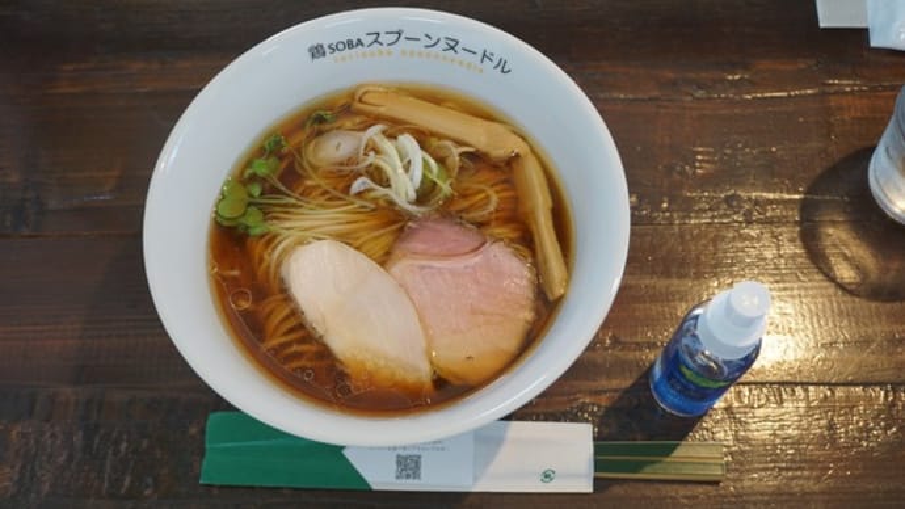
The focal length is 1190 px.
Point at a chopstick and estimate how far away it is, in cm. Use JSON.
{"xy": [660, 461], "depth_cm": 51.8}
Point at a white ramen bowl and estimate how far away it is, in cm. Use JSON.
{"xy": [349, 67], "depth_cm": 54.0}
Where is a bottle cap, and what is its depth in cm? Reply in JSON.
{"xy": [735, 320], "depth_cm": 45.9}
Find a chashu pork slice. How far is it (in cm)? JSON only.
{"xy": [466, 297], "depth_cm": 51.2}
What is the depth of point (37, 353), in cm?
54.5
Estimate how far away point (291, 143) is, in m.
0.55
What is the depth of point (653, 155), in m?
0.58
